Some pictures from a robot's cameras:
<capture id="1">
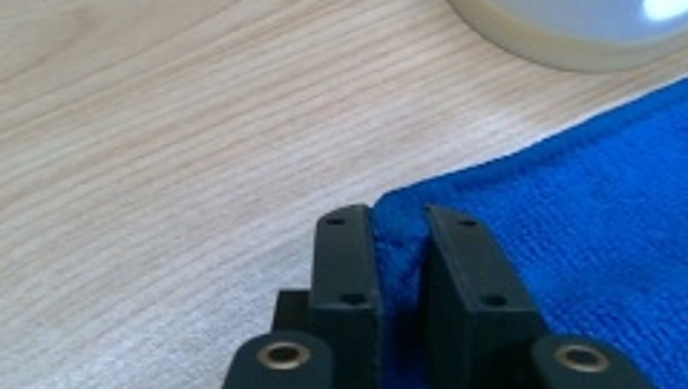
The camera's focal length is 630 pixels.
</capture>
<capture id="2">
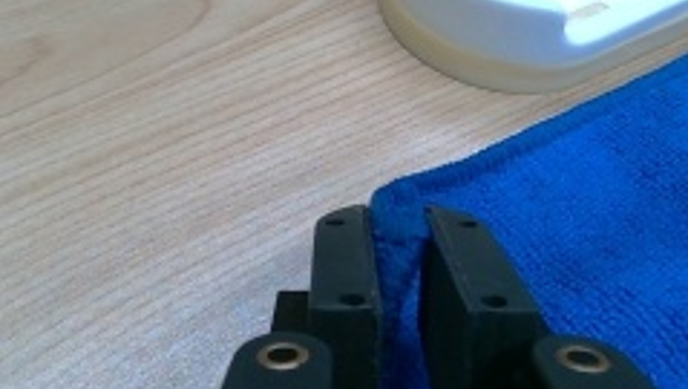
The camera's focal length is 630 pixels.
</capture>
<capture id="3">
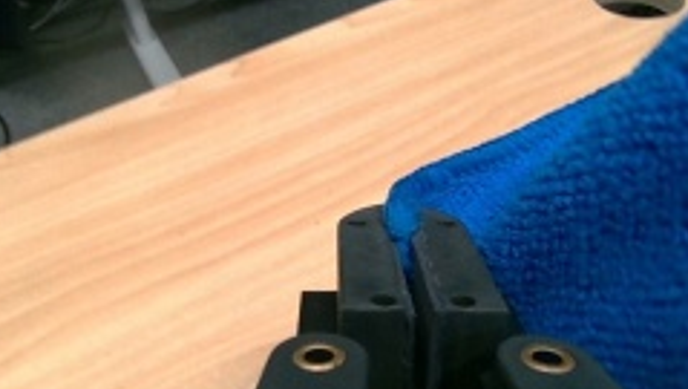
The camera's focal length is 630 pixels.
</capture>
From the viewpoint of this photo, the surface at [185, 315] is 0.228 m away.
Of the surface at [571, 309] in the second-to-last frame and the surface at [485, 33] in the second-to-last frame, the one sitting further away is the surface at [485, 33] in the second-to-last frame.
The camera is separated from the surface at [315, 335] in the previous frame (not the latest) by 0.075 m.
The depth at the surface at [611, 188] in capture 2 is 0.139 m.
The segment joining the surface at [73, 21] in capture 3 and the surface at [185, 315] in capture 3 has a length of 1.679 m.
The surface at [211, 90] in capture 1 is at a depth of 0.138 m.
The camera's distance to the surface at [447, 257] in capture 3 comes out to 0.093 m.
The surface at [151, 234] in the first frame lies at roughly 0.117 m from the camera.
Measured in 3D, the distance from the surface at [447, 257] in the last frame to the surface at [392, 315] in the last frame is 0.018 m.
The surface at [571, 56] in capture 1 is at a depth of 0.147 m.
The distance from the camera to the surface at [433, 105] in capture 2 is 0.156 m.
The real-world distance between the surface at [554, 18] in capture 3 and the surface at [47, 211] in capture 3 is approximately 0.279 m.
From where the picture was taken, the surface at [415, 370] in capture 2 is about 0.095 m away.
